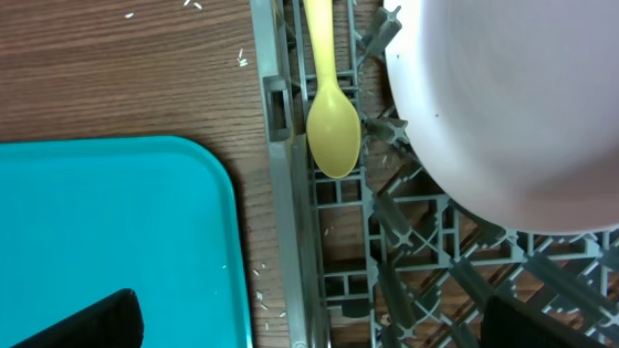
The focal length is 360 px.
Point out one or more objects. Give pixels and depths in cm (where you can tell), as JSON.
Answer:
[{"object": "grey dish rack", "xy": [404, 256], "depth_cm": 26.5}, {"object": "pale plate", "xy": [524, 103]}, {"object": "pale yellow spoon", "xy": [331, 103], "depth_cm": 21.6}]

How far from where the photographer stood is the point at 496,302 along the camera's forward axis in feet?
0.29

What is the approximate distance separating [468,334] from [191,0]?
0.32m

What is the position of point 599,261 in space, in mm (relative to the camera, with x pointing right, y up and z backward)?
(201, -60, -244)

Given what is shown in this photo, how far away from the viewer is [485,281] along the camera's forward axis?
0.26 metres

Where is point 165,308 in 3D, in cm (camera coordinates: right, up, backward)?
(-11.9, -11.2, -29.4)

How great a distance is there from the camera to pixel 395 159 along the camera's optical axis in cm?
25.1

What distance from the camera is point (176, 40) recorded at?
10.22 inches

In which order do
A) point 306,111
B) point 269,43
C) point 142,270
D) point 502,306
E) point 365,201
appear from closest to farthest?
1. point 502,306
2. point 269,43
3. point 306,111
4. point 365,201
5. point 142,270

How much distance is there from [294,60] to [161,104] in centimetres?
10.8

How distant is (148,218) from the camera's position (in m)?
0.28

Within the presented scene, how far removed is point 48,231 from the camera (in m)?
0.29

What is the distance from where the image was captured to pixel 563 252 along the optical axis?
24.8 cm

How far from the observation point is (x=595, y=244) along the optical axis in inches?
9.61

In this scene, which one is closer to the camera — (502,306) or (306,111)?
(502,306)

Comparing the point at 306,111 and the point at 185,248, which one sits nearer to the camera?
the point at 306,111

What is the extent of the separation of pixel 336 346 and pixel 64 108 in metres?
0.28

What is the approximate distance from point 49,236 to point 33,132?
8.5 cm
